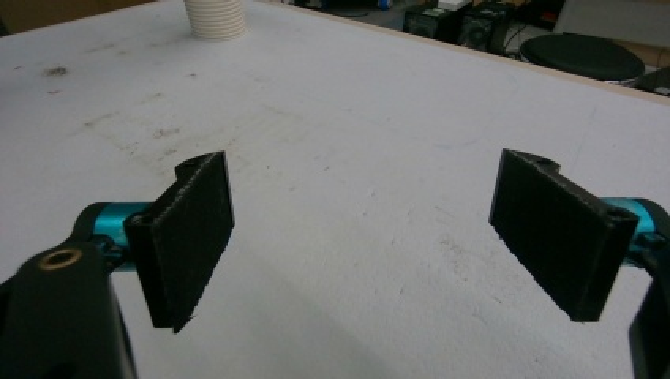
Query: So how far is the spot at pixel column 29, row 193 from the spot at pixel column 629, row 106 (centimeters)?
Result: 50.8 cm
Query: Tell me the distance from the viewpoint to the spot at pixel column 544, row 117. Report lengths in centimeters.
Result: 30.9 cm
Query: is the spot at pixel column 479, row 79 more distant from the lens than the spot at pixel column 29, row 193
True or false?
Result: true
